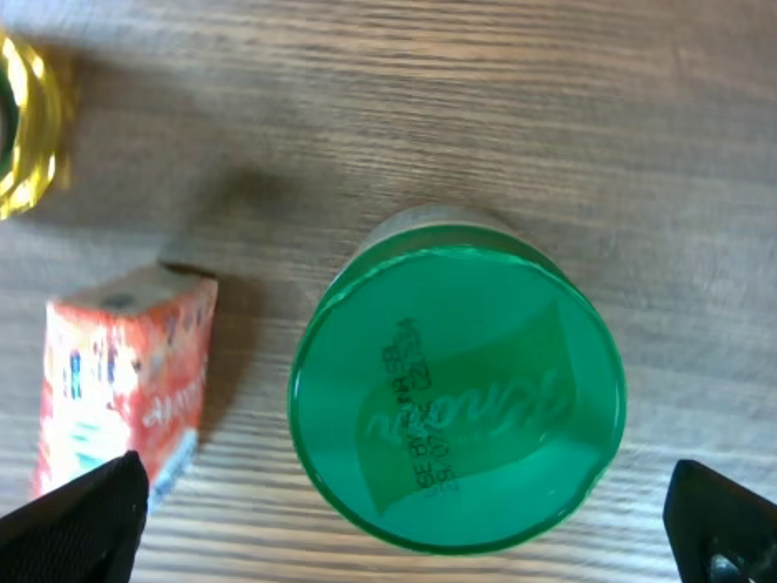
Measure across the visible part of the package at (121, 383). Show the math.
Real span ~ 4.8 cm
Opposite edges: (45, 376), (202, 391)
Span in the image = sqrt((202 - 45)**2 + (391 - 376)**2) = 158 px
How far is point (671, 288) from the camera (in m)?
0.182
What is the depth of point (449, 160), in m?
0.174
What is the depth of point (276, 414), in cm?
19.8
